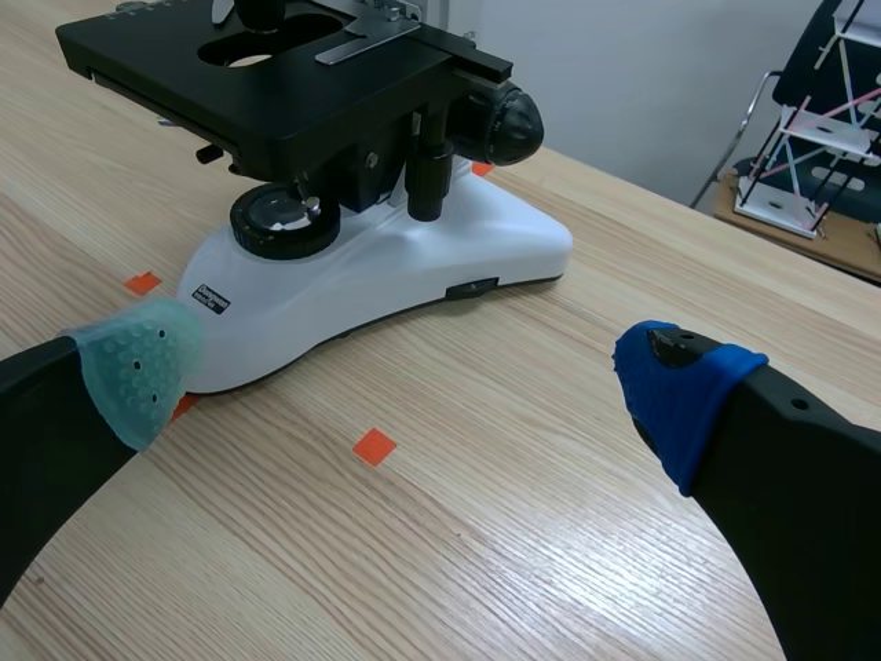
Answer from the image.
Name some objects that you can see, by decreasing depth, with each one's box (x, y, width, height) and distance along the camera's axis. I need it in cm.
dark blue chair: [691, 0, 190, 222]; 100.7 cm
orange tape square: [124, 271, 37, 25]; 38.5 cm
orange tape square: [354, 428, 42, 39]; 32.2 cm

